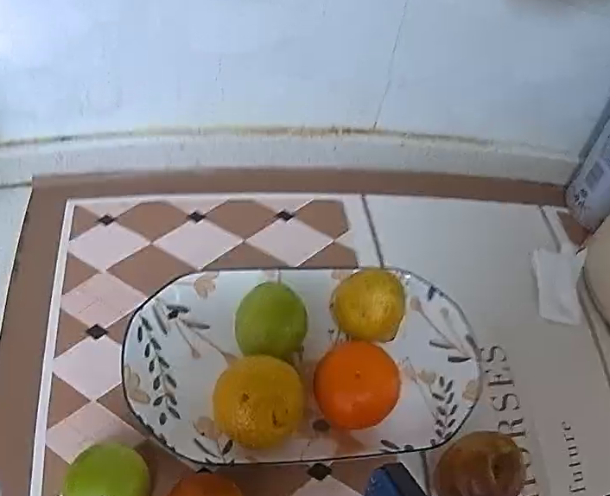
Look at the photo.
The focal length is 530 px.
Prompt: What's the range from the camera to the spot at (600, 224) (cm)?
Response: Approximately 56.0 cm.

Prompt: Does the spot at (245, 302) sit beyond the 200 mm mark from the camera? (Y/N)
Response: Y.

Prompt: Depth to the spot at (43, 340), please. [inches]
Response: Approximately 15.0 in.

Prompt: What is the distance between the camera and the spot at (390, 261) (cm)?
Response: Approximately 49.2 cm.

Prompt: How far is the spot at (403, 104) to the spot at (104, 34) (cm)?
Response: Approximately 28.8 cm.

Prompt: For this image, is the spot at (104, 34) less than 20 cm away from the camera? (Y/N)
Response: N.

